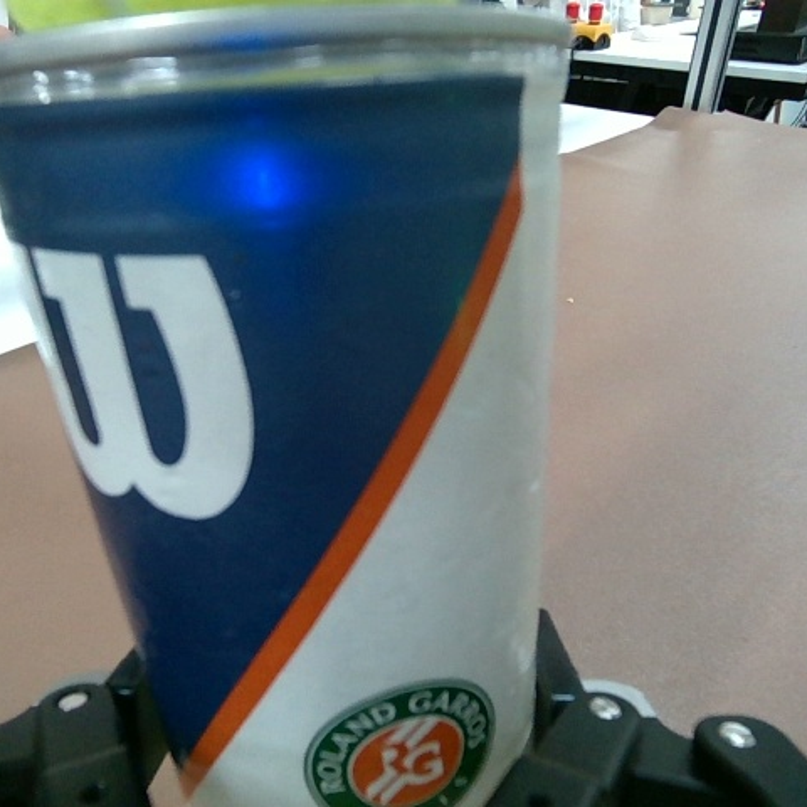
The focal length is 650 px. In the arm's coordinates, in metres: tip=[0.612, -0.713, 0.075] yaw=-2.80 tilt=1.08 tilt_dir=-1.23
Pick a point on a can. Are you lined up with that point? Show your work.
Can: at (313, 422)
Where the gripper would land if it went straight down: (371, 801)
Offset right in the picture ≈ 0.001 m
Offset up in the picture ≈ -0.044 m (measured parallel to the ground, though from here the point appears above the landing spot)
Picture right, in the arm's axes = (cos(yaw), sin(yaw)) = (cos(-2.80), sin(-2.80)) = (-0.942, -0.335)
Picture up, in the arm's axes = (-sin(yaw), cos(yaw)) = (0.335, -0.942)
Move = offset right × picture right + offset up × picture up = 0.001 × (-0.942, -0.335) + (-0.044) × (0.335, -0.942) = (-0.016, 0.041) m
Target = tip + move = (0.612, -0.713) + (-0.016, 0.041) = (0.596, -0.672) m
Distance to move = √((-0.016)² + 0.041²) = 0.044 m
Lined up (within 0.02 m)? 0.044 ≥ 0.02, so no
